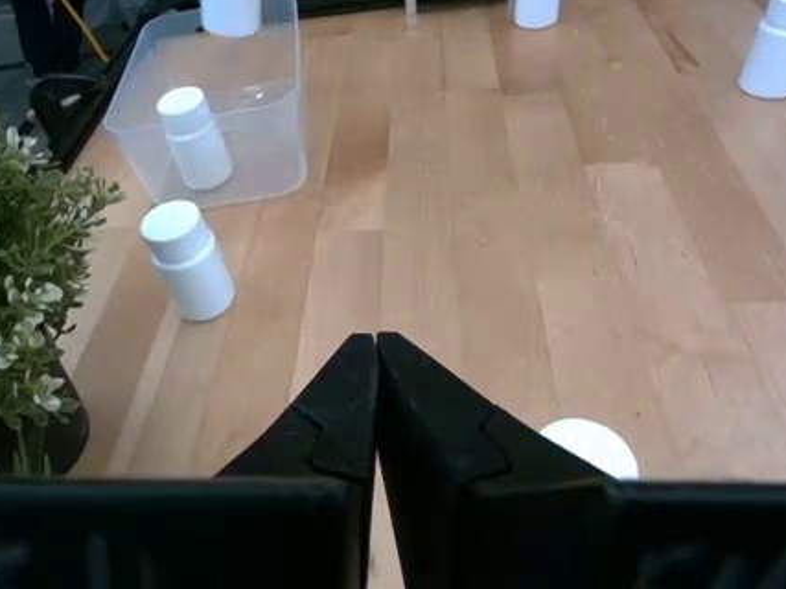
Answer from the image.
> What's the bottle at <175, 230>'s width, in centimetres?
Probably around 3.7 centimetres.
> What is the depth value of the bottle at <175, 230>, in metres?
Somewhere near 0.339 metres.
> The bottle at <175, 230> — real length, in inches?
Probably 3.1 inches.
